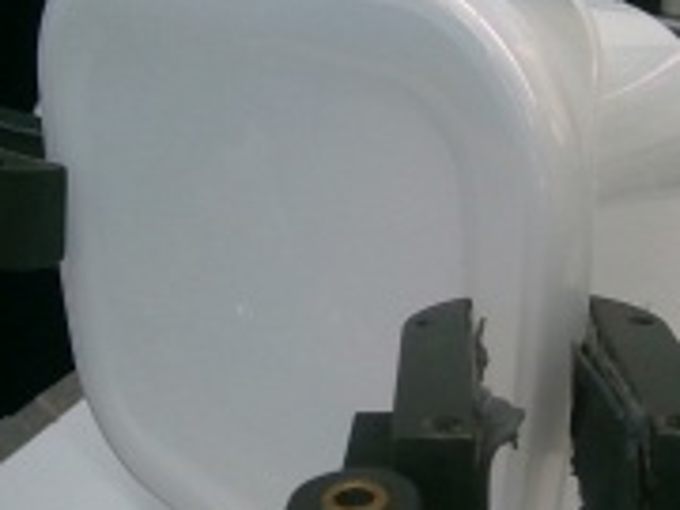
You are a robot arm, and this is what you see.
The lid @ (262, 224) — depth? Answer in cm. 16.7cm.
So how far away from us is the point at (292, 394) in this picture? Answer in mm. 177mm.
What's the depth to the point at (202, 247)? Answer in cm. 18.0cm.
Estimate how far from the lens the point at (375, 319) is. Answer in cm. 14.8cm.
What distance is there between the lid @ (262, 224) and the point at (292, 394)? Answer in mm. 37mm.
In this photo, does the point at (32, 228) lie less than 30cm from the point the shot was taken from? Yes.
